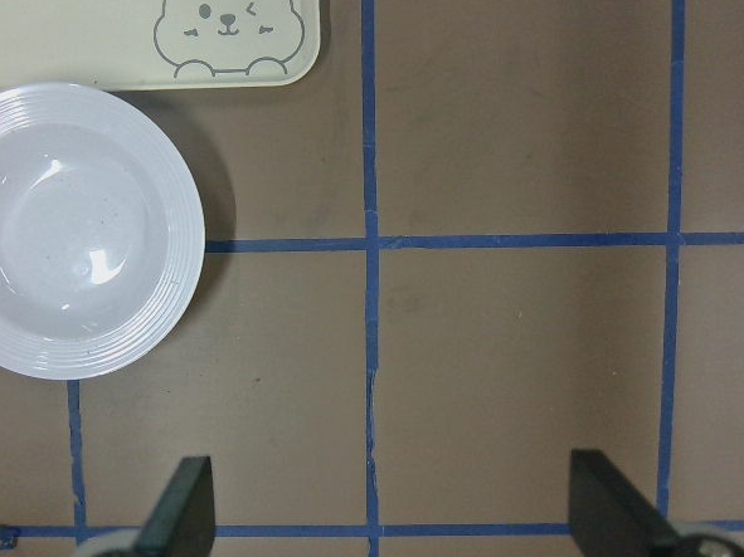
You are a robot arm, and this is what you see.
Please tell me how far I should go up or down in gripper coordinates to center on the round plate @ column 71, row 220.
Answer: up: 5.1 cm
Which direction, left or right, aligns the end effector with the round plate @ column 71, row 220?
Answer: left
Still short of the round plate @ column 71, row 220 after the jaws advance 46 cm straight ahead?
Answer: no
